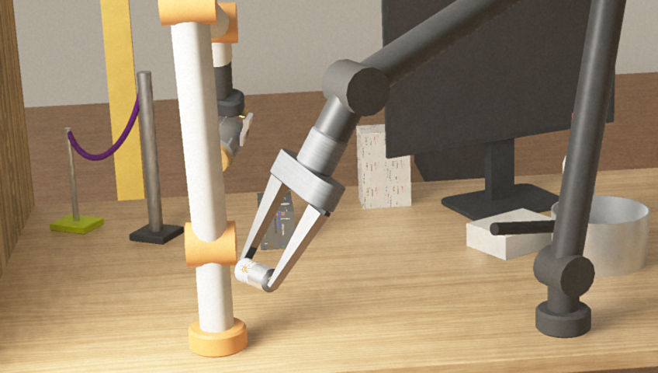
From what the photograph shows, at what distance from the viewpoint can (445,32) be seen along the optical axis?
1787 millimetres

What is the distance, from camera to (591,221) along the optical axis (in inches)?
95.58

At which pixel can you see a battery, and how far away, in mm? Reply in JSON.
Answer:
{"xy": [254, 273], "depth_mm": 1783}

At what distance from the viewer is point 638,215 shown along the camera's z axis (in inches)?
93.48

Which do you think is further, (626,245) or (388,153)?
(388,153)

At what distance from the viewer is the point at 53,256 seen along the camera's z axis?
251.0 centimetres

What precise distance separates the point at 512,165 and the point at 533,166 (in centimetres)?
269.6

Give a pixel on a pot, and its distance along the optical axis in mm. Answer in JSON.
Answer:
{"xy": [602, 240], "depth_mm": 2266}

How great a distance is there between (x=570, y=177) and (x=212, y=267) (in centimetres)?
55.3

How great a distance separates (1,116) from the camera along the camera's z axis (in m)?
2.507

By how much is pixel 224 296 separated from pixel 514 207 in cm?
83.1

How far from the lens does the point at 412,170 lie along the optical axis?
537.2cm

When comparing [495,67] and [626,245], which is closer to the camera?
[626,245]

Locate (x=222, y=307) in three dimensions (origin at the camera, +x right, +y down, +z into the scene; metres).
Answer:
(-0.161, 0.182, 2.017)

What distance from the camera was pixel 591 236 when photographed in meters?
2.268

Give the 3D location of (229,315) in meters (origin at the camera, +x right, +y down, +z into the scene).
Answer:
(-0.152, 0.197, 2.030)

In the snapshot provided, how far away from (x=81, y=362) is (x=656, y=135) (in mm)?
4156

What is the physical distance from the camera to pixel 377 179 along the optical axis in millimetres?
2698
